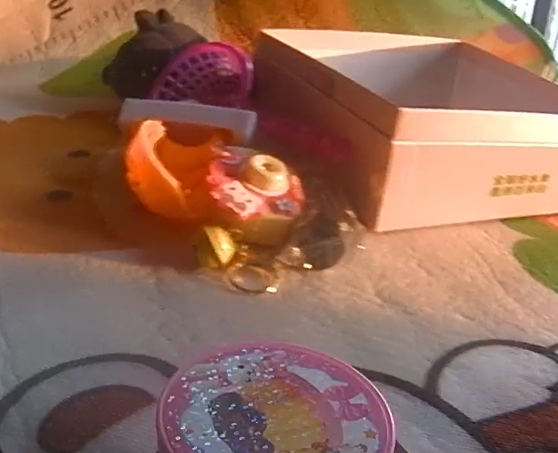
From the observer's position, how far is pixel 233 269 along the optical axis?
25.4cm

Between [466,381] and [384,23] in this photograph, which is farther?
[384,23]

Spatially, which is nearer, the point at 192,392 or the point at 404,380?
the point at 192,392

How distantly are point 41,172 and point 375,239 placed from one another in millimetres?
197

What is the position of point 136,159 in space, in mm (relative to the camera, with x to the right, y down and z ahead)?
(-66, -32, 260)

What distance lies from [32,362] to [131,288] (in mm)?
57

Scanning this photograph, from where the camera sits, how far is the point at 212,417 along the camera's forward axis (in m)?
0.11

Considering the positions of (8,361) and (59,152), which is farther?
(59,152)

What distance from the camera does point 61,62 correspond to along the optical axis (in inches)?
20.72

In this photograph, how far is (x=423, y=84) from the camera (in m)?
0.48

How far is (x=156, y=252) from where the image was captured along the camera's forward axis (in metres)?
0.26

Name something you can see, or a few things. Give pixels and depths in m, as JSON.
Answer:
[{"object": "pink-lidded toy pot", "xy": [275, 422], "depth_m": 0.113}]

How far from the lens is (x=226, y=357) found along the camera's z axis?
127mm

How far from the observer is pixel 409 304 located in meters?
0.24

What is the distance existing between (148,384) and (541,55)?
21.22 inches

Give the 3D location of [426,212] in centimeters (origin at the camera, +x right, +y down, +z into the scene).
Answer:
(7.8, -0.8, 29.8)

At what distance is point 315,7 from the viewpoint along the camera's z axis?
54.5 centimetres

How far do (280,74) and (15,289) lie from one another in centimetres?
23.0
